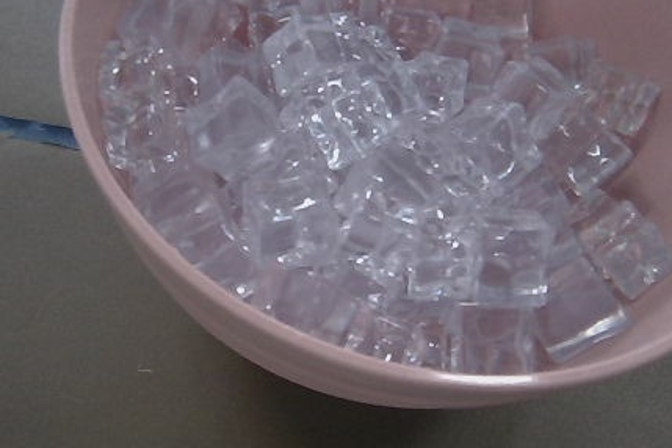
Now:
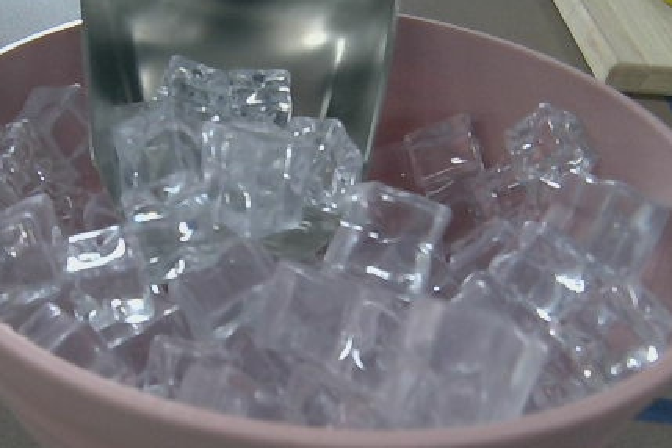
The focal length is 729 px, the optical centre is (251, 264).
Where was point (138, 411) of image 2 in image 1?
moved
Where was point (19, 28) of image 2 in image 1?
out of view
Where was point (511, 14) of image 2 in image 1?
out of view
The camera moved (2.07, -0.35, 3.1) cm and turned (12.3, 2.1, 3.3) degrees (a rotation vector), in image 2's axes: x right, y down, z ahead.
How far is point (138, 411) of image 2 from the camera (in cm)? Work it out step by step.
Match in image 1: it moved, so can't triangulate
Depth: about 11.6 cm
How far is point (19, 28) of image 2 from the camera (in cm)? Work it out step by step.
Match in image 1: out of view, so can't triangulate
Depth: about 38.4 cm
